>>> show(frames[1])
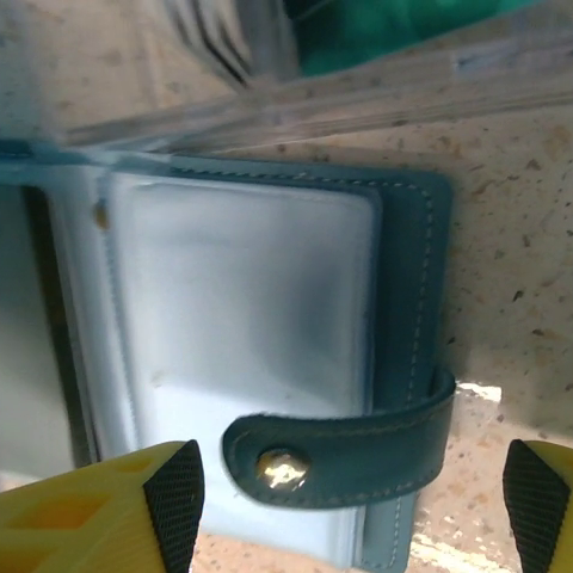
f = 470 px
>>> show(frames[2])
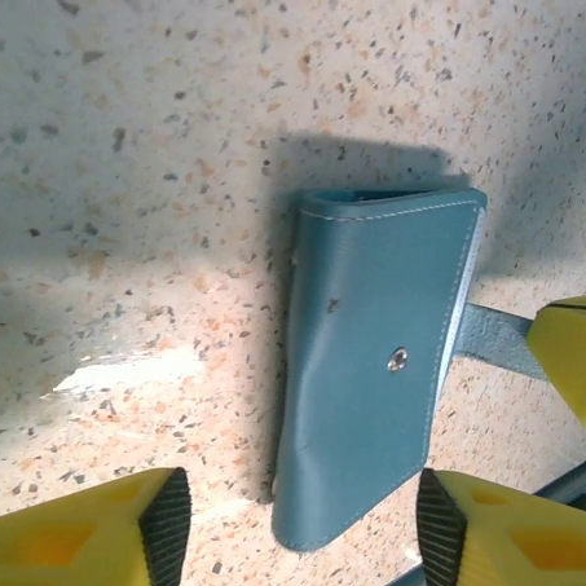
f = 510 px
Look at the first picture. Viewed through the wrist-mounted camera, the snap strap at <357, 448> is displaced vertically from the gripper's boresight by 0.8 cm up.
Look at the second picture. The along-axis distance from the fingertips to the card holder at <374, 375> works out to 5.8 cm.
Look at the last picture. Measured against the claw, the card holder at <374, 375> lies right.
